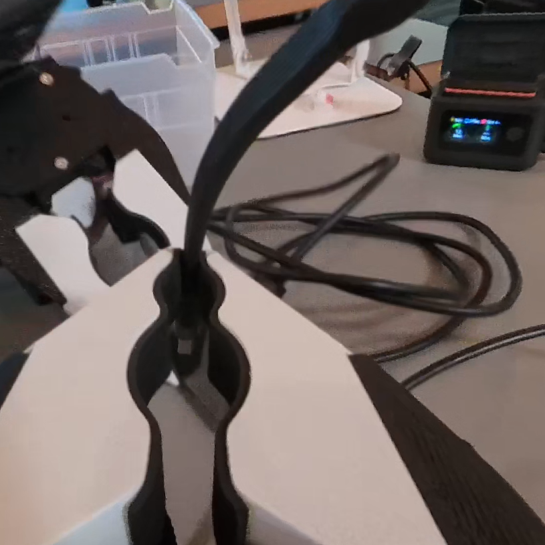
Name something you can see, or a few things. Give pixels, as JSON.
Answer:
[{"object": "flat black cable", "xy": [245, 110]}]

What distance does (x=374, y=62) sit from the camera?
0.654m

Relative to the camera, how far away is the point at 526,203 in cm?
38.3

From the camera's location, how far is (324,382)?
9.1 centimetres

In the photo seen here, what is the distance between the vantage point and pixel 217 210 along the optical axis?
15.13 inches

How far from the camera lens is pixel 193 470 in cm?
21.6

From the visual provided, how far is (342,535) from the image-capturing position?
0.066 m

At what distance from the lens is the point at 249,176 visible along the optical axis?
0.434 meters

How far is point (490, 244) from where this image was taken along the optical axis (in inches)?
13.58
